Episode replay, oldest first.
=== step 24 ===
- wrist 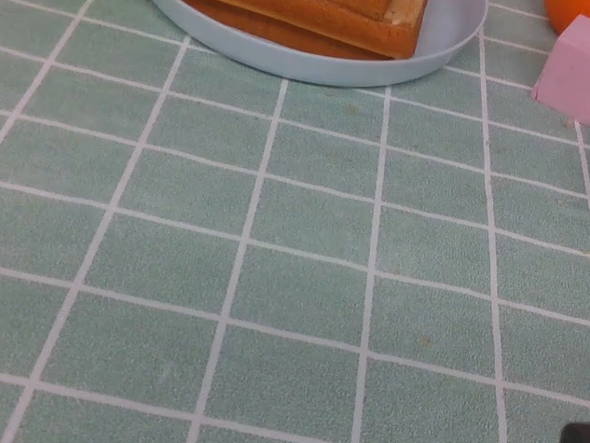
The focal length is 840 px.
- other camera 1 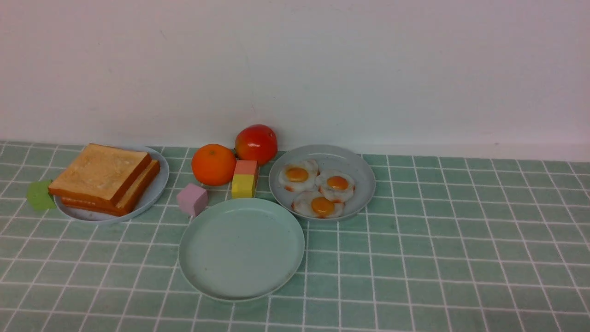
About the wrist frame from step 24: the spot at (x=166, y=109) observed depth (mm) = 359
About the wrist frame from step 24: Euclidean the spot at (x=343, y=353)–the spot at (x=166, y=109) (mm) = 140
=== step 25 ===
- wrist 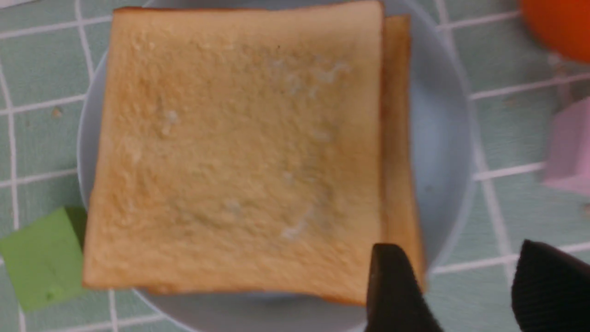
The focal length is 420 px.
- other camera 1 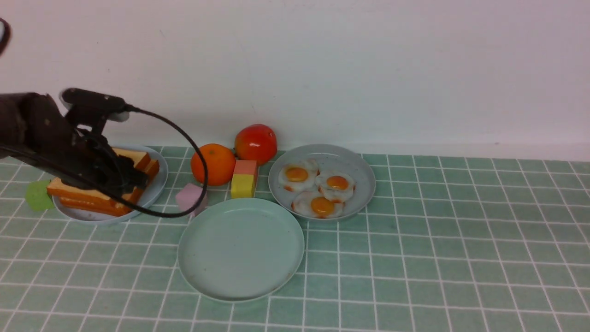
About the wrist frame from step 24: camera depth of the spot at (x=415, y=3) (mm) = 383
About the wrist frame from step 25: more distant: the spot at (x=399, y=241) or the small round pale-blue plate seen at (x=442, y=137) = small round pale-blue plate seen at (x=442, y=137)
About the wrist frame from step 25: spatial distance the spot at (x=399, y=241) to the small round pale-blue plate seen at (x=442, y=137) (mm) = 62
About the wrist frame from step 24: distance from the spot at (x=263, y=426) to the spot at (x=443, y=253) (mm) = 113
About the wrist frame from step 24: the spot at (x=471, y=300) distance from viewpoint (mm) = 312
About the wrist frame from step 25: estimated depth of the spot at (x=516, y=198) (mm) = 206
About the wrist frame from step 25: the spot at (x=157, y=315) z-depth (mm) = 214
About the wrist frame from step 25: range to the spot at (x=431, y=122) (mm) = 209
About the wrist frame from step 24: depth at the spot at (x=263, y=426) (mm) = 253
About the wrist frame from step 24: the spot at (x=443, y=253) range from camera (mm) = 328
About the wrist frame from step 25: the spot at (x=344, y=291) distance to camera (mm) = 165
